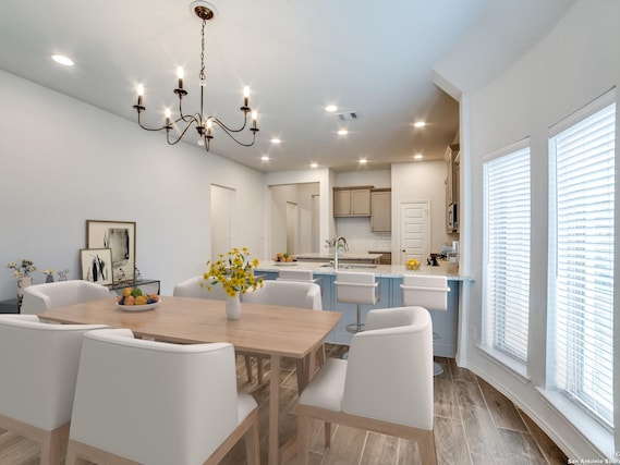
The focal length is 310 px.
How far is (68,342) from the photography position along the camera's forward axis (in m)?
1.28

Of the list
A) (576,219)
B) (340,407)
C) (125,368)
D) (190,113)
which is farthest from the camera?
(190,113)

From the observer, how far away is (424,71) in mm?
2933

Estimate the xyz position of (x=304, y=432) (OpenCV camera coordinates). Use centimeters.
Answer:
(-2, 94, 143)

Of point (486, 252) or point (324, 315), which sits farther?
point (486, 252)

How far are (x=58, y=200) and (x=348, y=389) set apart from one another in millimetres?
3691

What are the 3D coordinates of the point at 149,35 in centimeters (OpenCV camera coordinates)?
(-123, -152, 237)

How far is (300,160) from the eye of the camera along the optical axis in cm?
643

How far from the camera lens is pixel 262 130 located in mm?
4546

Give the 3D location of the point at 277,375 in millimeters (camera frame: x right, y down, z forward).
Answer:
(-159, 694, 1493)

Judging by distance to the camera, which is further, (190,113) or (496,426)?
(190,113)

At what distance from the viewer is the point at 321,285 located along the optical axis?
3714 mm

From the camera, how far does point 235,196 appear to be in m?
6.59

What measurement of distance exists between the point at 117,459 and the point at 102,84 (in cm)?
343

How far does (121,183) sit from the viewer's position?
13.3ft

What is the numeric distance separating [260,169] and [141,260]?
12.2 feet

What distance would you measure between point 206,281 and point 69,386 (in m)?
1.50

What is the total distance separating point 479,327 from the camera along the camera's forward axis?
284cm

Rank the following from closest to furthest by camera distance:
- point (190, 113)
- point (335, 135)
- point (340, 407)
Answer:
point (340, 407) < point (190, 113) < point (335, 135)

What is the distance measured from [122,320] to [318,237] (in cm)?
628

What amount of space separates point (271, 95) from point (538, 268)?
2975 millimetres

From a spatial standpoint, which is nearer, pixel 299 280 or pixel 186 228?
pixel 299 280

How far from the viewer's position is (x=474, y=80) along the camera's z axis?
276cm
